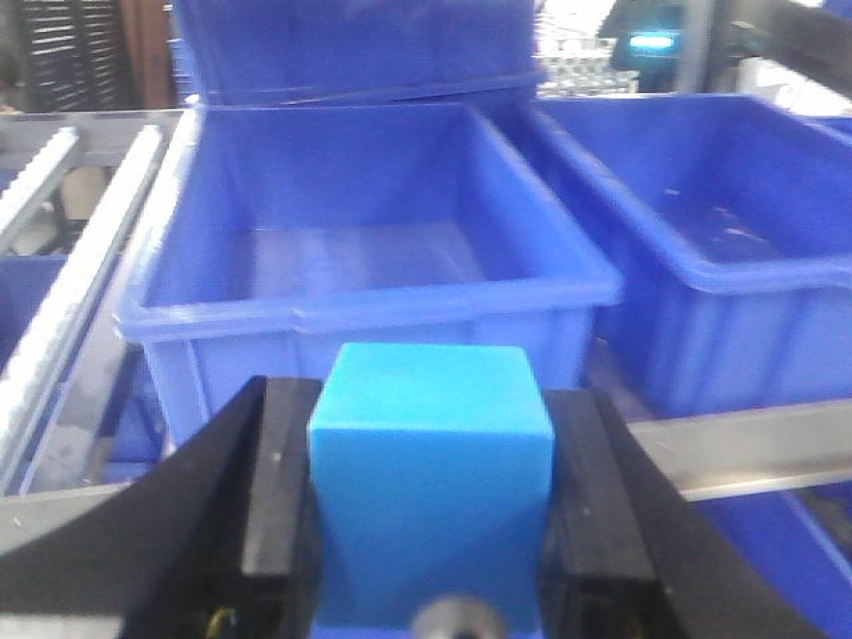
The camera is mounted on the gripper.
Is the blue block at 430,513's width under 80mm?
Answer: yes
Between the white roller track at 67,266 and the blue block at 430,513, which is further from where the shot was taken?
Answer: the white roller track
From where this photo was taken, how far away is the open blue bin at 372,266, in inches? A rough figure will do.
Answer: roughly 33in
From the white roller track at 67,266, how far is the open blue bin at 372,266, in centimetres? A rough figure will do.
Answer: roughly 36cm
